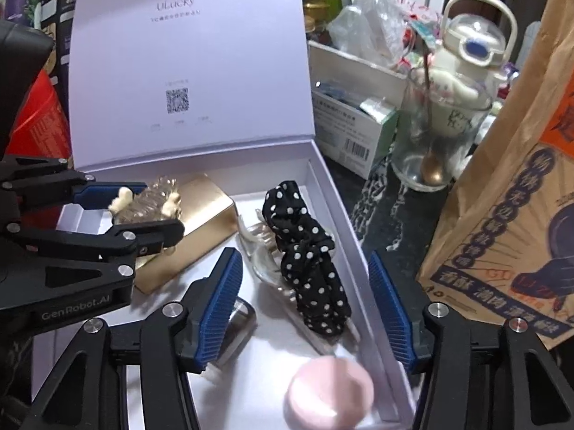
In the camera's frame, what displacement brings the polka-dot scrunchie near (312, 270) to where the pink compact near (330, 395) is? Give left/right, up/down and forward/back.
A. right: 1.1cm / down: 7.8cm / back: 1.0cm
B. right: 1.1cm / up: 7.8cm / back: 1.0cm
A
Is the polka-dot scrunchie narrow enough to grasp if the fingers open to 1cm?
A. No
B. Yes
A
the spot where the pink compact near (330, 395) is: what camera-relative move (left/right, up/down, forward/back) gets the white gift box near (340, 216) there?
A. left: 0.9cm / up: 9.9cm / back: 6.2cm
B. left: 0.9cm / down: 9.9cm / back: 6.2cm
B
